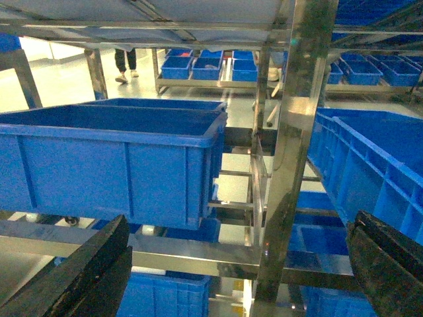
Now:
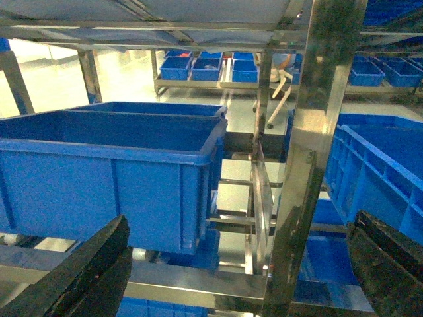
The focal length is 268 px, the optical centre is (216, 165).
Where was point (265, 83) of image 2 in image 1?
[263, 81]
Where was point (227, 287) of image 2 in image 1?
[227, 256]
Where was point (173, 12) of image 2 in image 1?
[180, 13]
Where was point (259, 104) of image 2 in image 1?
[257, 101]
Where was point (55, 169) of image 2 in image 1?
[74, 152]
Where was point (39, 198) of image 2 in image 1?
[58, 179]
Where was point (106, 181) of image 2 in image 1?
[120, 163]
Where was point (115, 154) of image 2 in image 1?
[127, 138]
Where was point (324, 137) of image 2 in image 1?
[308, 117]
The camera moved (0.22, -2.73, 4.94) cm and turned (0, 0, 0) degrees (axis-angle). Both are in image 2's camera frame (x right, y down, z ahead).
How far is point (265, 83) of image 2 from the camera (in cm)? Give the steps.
In image 1: (263, 81)
Lens distortion: small
With the camera's turn undone = (263, 81) rotated by (0, 0, 0) degrees = (263, 81)
Parallax in x = 263 − 265 = -2 px, too small to triangulate
Depth ≈ 94.4 cm
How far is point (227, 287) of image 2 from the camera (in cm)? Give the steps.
In image 1: (227, 256)
Lens distortion: small
With the camera's turn undone = (227, 256) rotated by (0, 0, 0) degrees = (227, 256)
Parallax in y = 256 − 287 = -31 px
Pixels from centre = 256 − 165 = 91 px
Depth = (focal length × move down − pixels from centre × move ahead) / parallax = (268 × (-2.73) − 91 × 4.94) / (-31) = (-731.64 − 449.54) / (-31) = -1181.18 / (-31) = 38.1 cm
